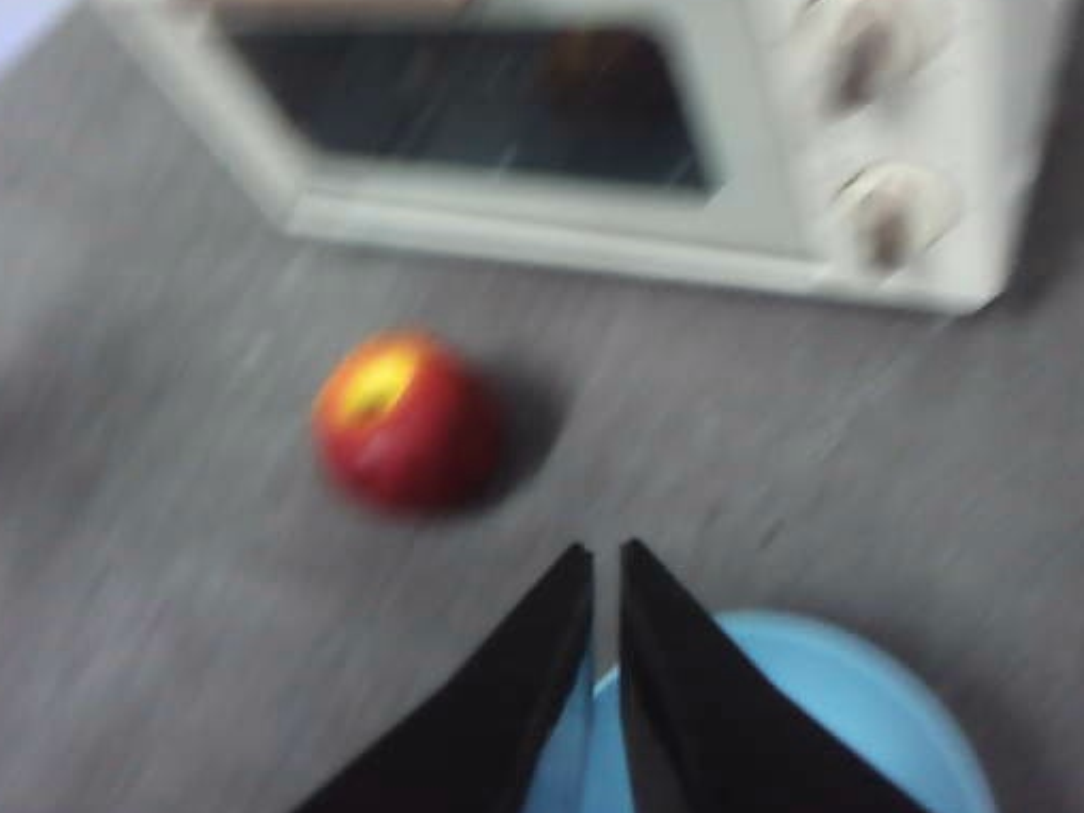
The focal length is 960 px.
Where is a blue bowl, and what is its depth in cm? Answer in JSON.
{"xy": [873, 707], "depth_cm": 27.5}
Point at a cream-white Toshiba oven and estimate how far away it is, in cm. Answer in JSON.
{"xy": [585, 65], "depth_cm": 34.6}
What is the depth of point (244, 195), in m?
0.60
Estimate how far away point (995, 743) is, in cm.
29.6
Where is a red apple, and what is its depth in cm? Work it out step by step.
Pixel: (402, 421)
Edges: (312, 423), (500, 423)
Size in pixels = 500 − 312 = 188 px
Real size ≈ 7.3 cm
Distance from the camera = focal length × real size / size in pixels = 960 × 7.3 / 188 = 37.3 cm
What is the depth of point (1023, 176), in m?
0.36
